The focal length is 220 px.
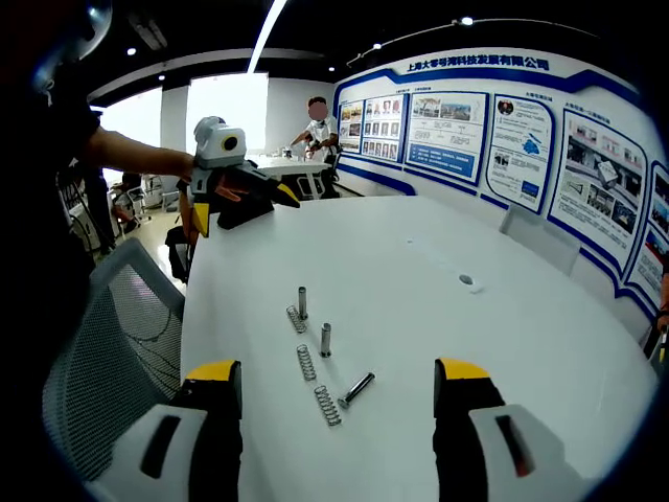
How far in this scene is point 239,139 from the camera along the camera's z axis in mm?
271

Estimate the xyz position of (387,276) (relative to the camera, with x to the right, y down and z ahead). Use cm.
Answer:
(10.5, 3.8, 46.8)

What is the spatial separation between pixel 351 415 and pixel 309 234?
1.637 feet

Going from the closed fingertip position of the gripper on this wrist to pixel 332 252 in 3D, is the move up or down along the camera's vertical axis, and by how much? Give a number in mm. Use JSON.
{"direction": "up", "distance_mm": 78}

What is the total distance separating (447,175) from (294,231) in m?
2.239

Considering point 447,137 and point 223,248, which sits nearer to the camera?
point 223,248

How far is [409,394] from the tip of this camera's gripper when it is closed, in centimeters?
17.7

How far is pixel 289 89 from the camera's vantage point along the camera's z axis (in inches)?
136.42

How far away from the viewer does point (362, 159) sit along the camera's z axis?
11.833 ft

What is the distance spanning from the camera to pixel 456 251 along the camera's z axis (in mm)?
601

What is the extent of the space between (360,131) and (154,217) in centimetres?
404.9

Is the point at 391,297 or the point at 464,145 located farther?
the point at 464,145

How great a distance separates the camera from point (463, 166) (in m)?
1.954

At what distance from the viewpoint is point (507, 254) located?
0.629 m

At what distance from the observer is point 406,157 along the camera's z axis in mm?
2692

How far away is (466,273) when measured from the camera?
1.630ft

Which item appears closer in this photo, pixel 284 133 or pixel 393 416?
pixel 393 416

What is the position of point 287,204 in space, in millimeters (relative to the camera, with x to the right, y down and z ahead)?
(-79, -85, 332)

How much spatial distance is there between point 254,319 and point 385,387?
0.738 ft

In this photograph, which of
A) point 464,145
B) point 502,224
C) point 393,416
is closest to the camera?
point 393,416

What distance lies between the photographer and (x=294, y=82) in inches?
134.51

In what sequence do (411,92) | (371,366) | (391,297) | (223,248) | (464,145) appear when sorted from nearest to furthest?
(371,366) → (391,297) → (223,248) → (464,145) → (411,92)

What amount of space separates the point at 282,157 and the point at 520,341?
347.4 centimetres

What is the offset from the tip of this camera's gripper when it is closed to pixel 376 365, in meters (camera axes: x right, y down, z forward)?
(0.049, 0.084, 0.149)

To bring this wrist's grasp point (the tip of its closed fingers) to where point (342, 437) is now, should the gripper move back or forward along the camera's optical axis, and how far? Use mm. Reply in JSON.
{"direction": "forward", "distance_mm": 58}

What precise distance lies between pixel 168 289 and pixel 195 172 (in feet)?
0.745

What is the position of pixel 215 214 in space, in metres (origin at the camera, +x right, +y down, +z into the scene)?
(-0.476, -0.172, 0.754)
